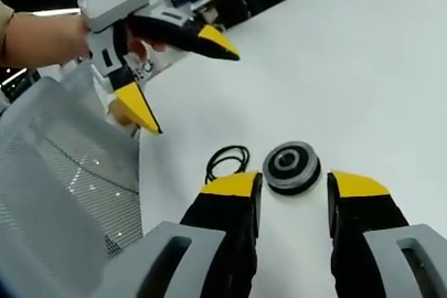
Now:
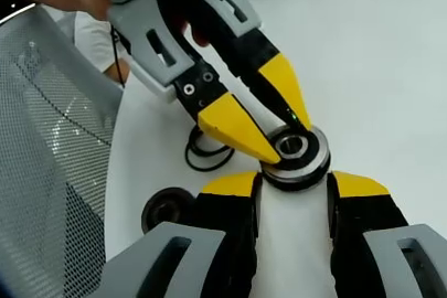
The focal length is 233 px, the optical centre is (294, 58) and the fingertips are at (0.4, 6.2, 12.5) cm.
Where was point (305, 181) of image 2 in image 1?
[303, 184]
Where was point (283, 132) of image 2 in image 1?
[279, 151]
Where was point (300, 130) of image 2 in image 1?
[293, 147]
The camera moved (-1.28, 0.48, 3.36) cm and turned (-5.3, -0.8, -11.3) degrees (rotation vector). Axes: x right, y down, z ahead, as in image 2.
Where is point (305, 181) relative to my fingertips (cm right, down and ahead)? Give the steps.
In image 1: (303, 184)
Lens distortion: too large to triangulate
Depth ≈ 11.5 cm
Right of the camera ≈ 0.6 cm
Down from the camera ≈ 6.7 cm
Offset = (right, down, depth) - fingertips = (0.6, 6.7, 11.5) - (0.4, 6.2, 12.5) = (0.2, 0.5, -1.0) cm
Would closing now pinch that exact spot? yes
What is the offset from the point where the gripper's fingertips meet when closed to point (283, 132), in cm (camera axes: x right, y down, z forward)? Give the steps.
In image 1: (279, 151)
Lens distortion: too large to triangulate
Depth ≈ 13.6 cm
Right of the camera ≈ -0.7 cm
Down from the camera ≈ 4.5 cm
Offset = (right, down, depth) - fingertips = (-0.7, 4.5, 13.6) - (0.4, 6.2, 12.5) = (-1.1, -1.7, 1.1) cm
Would closing now pinch that exact spot? maybe
